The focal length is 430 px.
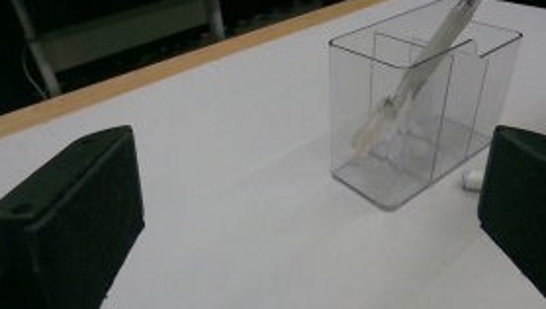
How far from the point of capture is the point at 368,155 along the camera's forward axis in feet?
0.897

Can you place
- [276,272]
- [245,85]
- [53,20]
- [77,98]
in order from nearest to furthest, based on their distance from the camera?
1. [276,272]
2. [245,85]
3. [77,98]
4. [53,20]

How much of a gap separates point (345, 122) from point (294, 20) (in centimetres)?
43.9

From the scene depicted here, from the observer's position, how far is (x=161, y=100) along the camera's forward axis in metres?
0.446

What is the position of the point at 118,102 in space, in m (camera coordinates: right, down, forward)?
(-0.162, -0.054, 0.452)

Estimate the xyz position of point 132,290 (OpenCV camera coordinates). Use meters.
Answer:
(-0.082, 0.080, 0.247)

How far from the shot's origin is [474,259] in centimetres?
24.2

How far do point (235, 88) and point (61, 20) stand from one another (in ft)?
5.929

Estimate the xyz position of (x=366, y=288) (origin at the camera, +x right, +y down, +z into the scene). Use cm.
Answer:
(5.2, 7.5, 23.3)

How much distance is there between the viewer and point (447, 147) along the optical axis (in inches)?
11.36

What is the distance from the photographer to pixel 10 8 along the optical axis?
1.545m

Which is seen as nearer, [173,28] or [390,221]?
[390,221]

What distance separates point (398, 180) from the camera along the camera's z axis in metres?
0.270

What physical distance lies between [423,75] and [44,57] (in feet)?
5.431

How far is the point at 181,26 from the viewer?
6.380 ft

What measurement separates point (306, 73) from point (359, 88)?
0.734ft

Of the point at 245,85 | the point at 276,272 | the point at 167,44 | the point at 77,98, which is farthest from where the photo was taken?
the point at 167,44

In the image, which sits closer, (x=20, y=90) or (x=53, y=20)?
(x=20, y=90)

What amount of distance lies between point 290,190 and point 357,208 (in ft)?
0.166

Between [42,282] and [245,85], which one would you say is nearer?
[42,282]

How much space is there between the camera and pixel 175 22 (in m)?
1.913

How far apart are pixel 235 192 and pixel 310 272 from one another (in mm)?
92

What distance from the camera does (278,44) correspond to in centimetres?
55.1
